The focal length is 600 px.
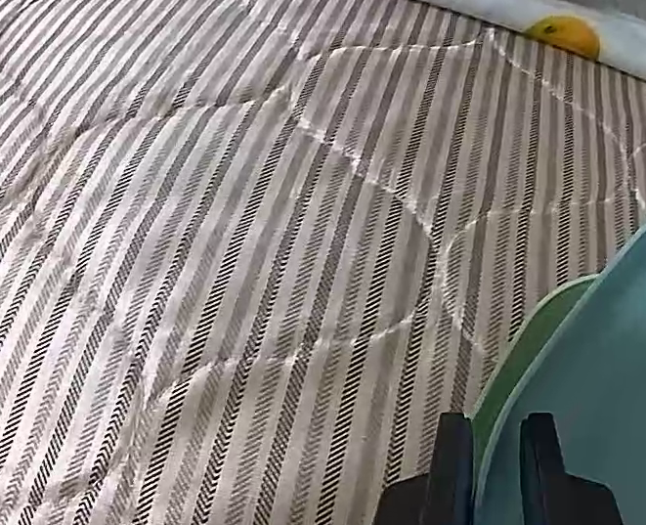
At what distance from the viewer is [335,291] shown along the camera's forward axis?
0.627ft

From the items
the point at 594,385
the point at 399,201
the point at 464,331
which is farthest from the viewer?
the point at 399,201

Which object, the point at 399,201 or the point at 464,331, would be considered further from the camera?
the point at 399,201

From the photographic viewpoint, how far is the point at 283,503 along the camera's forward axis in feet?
0.502

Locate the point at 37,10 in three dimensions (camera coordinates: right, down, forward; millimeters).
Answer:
(-150, -120, 256)

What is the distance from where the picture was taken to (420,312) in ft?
0.624

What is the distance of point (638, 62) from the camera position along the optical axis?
0.862 ft

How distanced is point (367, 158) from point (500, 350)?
87 mm

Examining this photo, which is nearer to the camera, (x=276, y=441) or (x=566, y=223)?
(x=276, y=441)

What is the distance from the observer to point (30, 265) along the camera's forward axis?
186 millimetres

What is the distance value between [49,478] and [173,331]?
0.192 ft

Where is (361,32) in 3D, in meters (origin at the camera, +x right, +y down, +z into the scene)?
(0.013, -0.106, 0.266)

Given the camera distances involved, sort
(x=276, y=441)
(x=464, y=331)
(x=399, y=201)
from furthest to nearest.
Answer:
1. (x=399, y=201)
2. (x=464, y=331)
3. (x=276, y=441)

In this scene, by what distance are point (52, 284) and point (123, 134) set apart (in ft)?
0.216

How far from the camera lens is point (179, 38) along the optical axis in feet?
0.823

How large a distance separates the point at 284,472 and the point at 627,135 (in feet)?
0.699

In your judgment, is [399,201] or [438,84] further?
[438,84]

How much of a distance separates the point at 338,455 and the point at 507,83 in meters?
0.185

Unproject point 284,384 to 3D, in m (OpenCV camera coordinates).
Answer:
(-0.012, 0.035, 0.173)

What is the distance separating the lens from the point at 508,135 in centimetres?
23.9

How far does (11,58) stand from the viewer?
23.8 cm

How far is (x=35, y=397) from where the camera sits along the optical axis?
6.42 inches

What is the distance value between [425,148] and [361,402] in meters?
0.107
